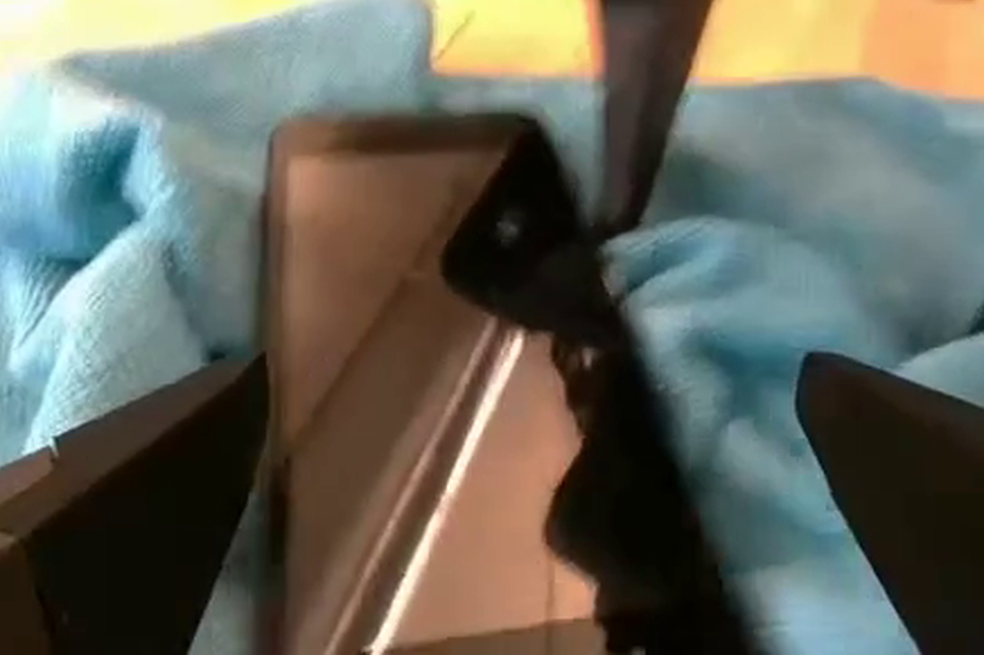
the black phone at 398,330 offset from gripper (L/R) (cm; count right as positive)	-2.7
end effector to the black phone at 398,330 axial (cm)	5.5
